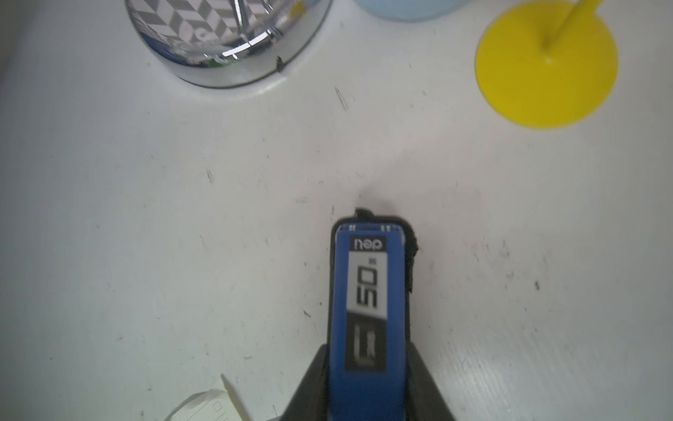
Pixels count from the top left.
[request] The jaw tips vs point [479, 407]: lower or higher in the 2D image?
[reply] higher
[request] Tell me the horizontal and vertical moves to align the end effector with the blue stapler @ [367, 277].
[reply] 0.1 centimetres to the right, then 3.8 centimetres up
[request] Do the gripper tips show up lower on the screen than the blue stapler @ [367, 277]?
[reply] yes
